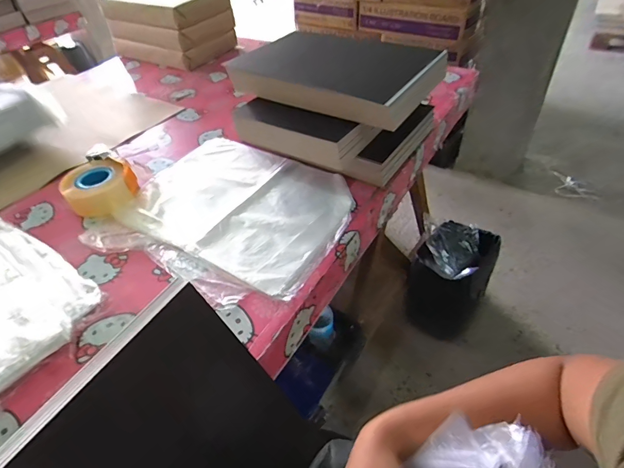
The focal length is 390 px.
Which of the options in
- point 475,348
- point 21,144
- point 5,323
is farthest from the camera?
point 475,348

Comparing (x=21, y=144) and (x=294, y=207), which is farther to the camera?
(x=21, y=144)

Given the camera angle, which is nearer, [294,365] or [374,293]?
[294,365]

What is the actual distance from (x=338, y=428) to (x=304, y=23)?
193.0 centimetres

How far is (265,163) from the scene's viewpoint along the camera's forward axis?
0.850m

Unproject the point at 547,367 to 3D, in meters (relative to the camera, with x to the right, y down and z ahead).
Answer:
(0.238, 0.134, 0.389)

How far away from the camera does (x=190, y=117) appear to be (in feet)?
3.377

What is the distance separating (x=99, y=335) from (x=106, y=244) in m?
0.194

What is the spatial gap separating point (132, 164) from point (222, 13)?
2.531 feet

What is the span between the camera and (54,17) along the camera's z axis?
1900 millimetres

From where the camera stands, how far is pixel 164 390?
40.4 centimetres

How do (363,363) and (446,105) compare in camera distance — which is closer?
(446,105)

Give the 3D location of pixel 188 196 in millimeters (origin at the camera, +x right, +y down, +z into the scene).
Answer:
(-249, -76, 778)

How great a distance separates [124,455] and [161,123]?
84.7 centimetres

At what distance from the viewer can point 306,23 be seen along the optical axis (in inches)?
80.66

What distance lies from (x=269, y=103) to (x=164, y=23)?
2.165 ft

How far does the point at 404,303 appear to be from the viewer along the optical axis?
1.424 m

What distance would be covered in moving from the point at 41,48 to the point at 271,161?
6.133 ft

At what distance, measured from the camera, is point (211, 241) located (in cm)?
68.0

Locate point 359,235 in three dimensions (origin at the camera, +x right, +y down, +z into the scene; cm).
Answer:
(8.6, 0.3, 69.9)

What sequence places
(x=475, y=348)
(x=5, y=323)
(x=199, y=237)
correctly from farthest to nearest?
(x=475, y=348)
(x=199, y=237)
(x=5, y=323)

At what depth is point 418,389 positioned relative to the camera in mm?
1316

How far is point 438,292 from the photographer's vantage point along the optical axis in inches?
55.73
